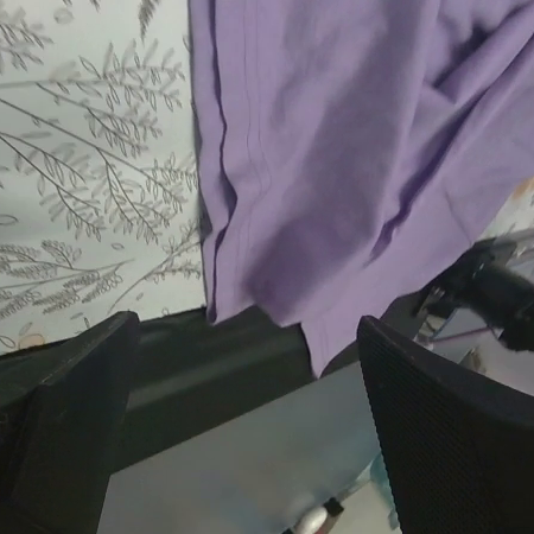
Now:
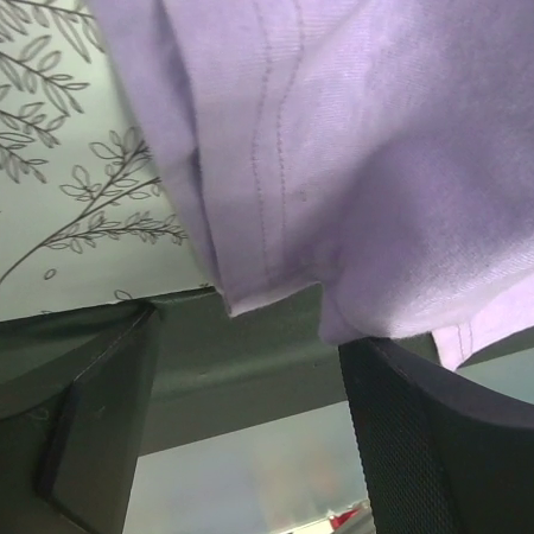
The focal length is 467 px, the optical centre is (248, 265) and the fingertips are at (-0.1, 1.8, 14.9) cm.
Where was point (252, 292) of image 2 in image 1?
[226, 308]
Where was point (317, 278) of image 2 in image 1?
[256, 298]
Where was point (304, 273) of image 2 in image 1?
[251, 295]
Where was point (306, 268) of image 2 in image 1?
[252, 292]
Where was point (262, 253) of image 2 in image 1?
[234, 283]
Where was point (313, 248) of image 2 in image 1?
[259, 277]
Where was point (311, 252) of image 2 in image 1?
[258, 279]
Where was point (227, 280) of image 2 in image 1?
[217, 299]
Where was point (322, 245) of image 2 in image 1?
[263, 275]
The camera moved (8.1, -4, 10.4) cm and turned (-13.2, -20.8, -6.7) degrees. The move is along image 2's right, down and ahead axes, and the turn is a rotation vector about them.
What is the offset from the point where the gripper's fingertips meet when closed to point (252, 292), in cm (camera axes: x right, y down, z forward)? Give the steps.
Match in image 1: (226, 308)
Lens distortion: small
Without the rotation = (226, 308) rotated by (13.2, 20.8, 6.7) degrees = (403, 206)
Disparity in x = 403 − 252 = 151 px
Pixels from centre = 403 − 248 = 155 px
Depth = (focal length × move right − pixels from centre × move ahead) ÷ disparity = (467 × 8.1 − 155 × 10.4) ÷ 151 = (3782.7 − 1612) ÷ 151 = 2170.7 ÷ 151 = 14.4 cm
Right of the camera = (x − centre x) × depth ÷ focal length = (252 − 248) × 14.4 ÷ 467 = 0.1 cm
Down from the camera = (y − centre y) × depth ÷ focal length = (292 − 265) × 14.4 ÷ 467 = 0.8 cm
From the fingertips = (right, down, depth) − fingertips = (0.1, 0.8, 14.4) − (-0.1, 1.8, 14.9) = (0.2, -1.0, -0.5) cm
Would the fingertips close on that exact spot? maybe
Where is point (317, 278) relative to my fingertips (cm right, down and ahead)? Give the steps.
Match in image 1: (256, 298)
Lens distortion: small
Without the rotation = (256, 298) rotated by (13.2, 20.8, 6.7) degrees = (438, 199)
Disparity in x = 438 − 317 = 121 px
Pixels from centre = 438 − 248 = 190 px
Depth = (focal length × move right − pixels from centre × move ahead) ÷ disparity = (467 × 8.1 − 190 × 10.4) ÷ 121 = (3782.7 − 1976) ÷ 121 = 1806.7 ÷ 121 = 14.9 cm
Right of the camera = (x − centre x) × depth ÷ focal length = (317 − 248) × 14.9 ÷ 467 = 2.2 cm
Down from the camera = (y − centre y) × depth ÷ focal length = (278 − 265) × 14.9 ÷ 467 = 0.4 cm
From the fingertips = (right, down, depth) − fingertips = (2.2, 0.4, 14.9) − (-0.1, 1.8, 14.9) = (2.3, -1.4, 0.0) cm
Would the fingertips close on that exact spot? maybe
